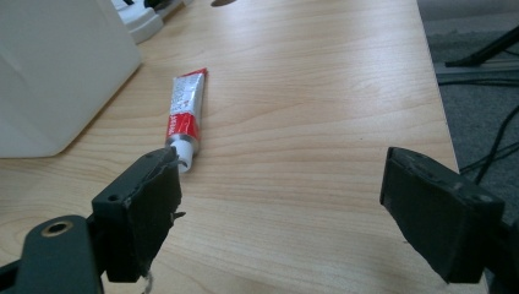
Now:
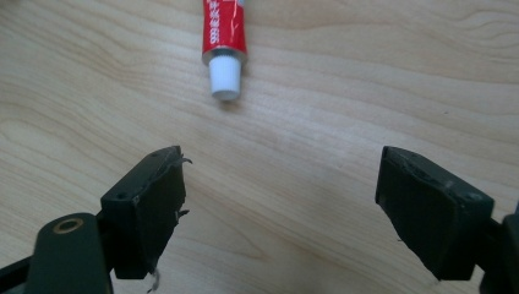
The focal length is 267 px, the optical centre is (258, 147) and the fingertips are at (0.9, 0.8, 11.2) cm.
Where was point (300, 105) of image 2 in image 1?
[243, 165]
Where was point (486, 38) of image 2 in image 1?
[372, 92]
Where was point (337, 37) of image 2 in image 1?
[265, 119]
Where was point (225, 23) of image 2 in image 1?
[180, 123]
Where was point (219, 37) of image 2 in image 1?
[175, 130]
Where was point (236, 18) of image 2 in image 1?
[188, 120]
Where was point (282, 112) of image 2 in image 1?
[228, 172]
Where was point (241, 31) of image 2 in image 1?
[193, 127]
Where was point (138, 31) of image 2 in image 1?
[131, 152]
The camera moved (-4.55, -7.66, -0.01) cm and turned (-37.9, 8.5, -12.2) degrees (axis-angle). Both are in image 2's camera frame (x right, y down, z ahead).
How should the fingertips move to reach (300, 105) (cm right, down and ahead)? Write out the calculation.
In image 1: (243, 165)
Lens distortion: small
Without the rotation = (243, 165) rotated by (37.9, -8.5, 12.2) degrees = (212, -44)
Parallax in y = -44 − 105 = -149 px
Pixels from centre = -44 − 147 = -191 px
Depth = (focal length × move down − pixels from centre × move ahead) ÷ parallax = (267 × (-7.66) − (-191) × (-0.01)) ÷ (-149) = (-2045.22 − 1.91) ÷ (-149) = -2047.13 ÷ (-149) = 13.7 cm
Right of the camera = (x − centre x) × depth ÷ focal length = (300 − 258) × 13.7 ÷ 267 = 2.2 cm
Down from the camera = (y − centre y) × depth ÷ focal length = (105 − 147) × 13.7 ÷ 267 = -2.2 cm
From the fingertips = (right, down, depth) − fingertips = (2.2, -2.2, 13.7) − (0.9, 0.8, 11.2) = (1.3, -3.0, 2.5) cm
If I closed now, would that point be between the fingertips? no
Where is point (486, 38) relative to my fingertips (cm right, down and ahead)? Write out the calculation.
In image 1: (372, 92)
Lens distortion: small
Without the rotation = (372, 92) rotated by (37.9, -8.5, 12.2) degrees = (399, -110)
Parallax in y = -110 − 38 = -148 px
Pixels from centre = -110 − 147 = -257 px
Depth = (focal length × move down − pixels from centre × move ahead) ÷ parallax = (267 × (-7.66) − (-257) × (-0.01)) ÷ (-148) = (-2045.22 − 2.57) ÷ (-148) = -2047.79 ÷ (-148) = 13.8 cm
Right of the camera = (x − centre x) × depth ÷ focal length = (486 − 258) × 13.8 ÷ 267 = 11.8 cm
Down from the camera = (y − centre y) × depth ÷ focal length = (38 − 147) × 13.8 ÷ 267 = -5.6 cm
From the fingertips = (right, down, depth) − fingertips = (11.8, -5.6, 13.8) − (0.9, 0.8, 11.2) = (10.9, -6.4, 2.6) cm
If I closed now, would that point be between the fingertips? no
